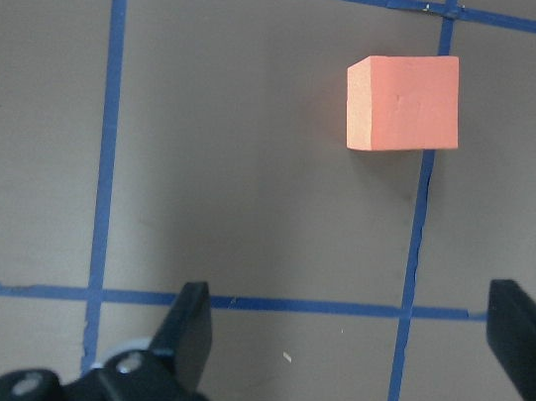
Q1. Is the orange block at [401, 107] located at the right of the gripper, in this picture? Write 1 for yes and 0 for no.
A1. 1

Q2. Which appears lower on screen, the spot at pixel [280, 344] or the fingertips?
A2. the spot at pixel [280, 344]

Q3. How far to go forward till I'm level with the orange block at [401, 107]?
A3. approximately 156 millimetres

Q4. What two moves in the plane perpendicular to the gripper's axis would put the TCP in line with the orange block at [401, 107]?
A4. 41 millimetres to the right / 55 millimetres up

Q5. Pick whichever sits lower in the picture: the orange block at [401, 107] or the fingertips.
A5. the fingertips

